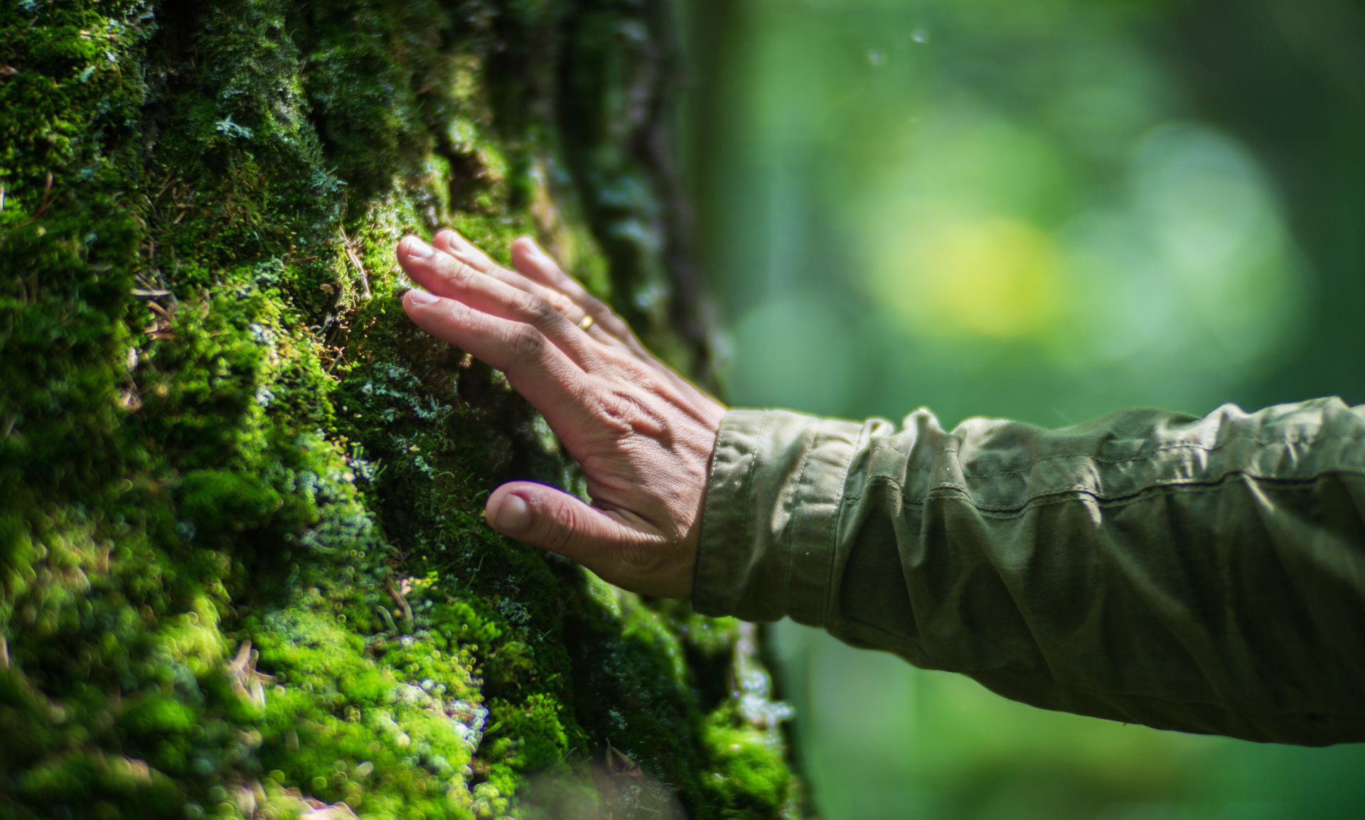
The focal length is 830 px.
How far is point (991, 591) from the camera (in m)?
0.384
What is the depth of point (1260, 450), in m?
0.350
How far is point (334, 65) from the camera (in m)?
0.431
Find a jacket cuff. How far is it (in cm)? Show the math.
Location: (771, 516)
Opposite edges: (750, 619), (793, 415)
Size in pixels = √((793 - 750)² + (619 - 415)²) = 208 px
Actual size ≈ 10.5 cm
Distance from the camera = focal length · actual size / size in pixels = 830 · 10.5 / 208 = 41.9 cm
